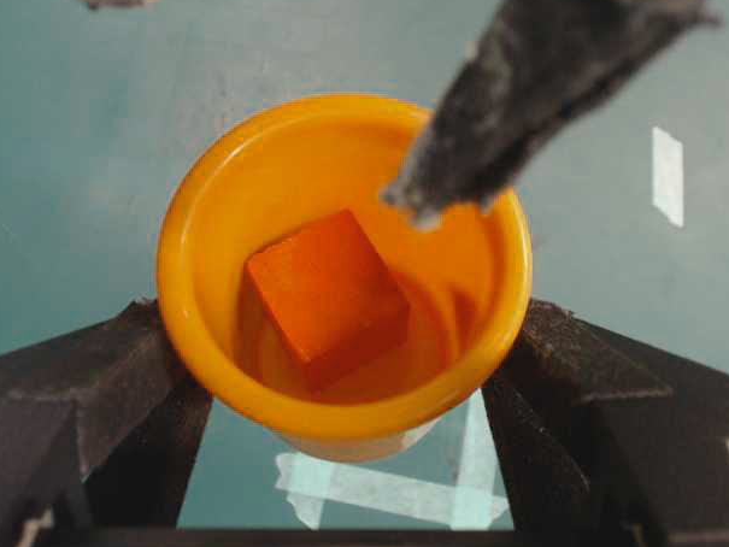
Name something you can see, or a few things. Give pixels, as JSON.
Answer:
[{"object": "yellow-orange cup", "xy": [216, 188]}, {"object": "orange block", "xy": [325, 296]}]

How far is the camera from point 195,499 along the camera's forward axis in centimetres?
24.3

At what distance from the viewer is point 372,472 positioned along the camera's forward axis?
9.86 inches

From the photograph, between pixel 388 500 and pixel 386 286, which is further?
pixel 388 500

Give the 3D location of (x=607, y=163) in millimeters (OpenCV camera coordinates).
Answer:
(95, -43, 303)

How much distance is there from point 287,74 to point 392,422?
228 mm

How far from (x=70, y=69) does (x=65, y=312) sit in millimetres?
103

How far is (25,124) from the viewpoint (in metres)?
0.289

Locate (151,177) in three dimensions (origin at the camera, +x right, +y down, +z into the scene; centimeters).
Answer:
(-8.0, -3.6, 28.5)

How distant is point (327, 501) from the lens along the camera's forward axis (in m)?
0.246

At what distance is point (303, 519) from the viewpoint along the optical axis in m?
0.243

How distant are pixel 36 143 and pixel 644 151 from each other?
23.6 cm

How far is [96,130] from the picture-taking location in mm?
291

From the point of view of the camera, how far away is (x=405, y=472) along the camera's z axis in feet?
0.824

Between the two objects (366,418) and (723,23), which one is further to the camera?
(723,23)

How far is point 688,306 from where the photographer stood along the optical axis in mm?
282

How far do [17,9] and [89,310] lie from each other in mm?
138

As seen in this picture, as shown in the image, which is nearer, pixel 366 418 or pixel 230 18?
pixel 366 418
